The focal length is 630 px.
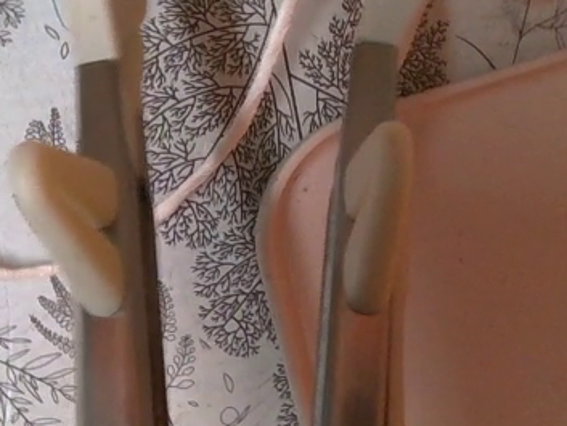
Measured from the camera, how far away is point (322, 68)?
0.181 m

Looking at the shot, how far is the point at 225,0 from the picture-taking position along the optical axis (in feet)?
0.552

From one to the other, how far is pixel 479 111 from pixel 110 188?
147 mm

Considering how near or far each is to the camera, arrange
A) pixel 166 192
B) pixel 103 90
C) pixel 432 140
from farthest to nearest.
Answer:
pixel 432 140 > pixel 166 192 > pixel 103 90

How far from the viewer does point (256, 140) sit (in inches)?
6.94

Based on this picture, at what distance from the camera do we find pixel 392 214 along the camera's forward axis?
0.263ft

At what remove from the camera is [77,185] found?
0.074 metres

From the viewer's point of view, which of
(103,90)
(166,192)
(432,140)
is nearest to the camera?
(103,90)

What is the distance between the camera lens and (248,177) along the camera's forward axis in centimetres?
17.7

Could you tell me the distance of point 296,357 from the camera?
184 mm

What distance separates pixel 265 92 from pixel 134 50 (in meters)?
0.080

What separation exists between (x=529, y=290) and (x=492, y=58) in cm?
7.7

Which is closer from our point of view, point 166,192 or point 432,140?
point 166,192

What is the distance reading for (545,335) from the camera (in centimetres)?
22.1

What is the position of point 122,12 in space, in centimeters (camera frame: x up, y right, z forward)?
(3.1, -2.5, 9.6)

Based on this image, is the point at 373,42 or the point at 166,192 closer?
the point at 373,42

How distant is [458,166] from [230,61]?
78 millimetres

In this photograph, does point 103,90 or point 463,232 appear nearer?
point 103,90

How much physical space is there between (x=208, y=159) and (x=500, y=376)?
12.6cm

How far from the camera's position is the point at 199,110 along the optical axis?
0.169m

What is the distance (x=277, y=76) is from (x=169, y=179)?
41mm

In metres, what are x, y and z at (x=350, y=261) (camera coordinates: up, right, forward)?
(-0.006, 0.008, 0.081)

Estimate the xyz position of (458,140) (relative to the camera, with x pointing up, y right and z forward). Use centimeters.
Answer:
(2.2, 5.3, 19.7)
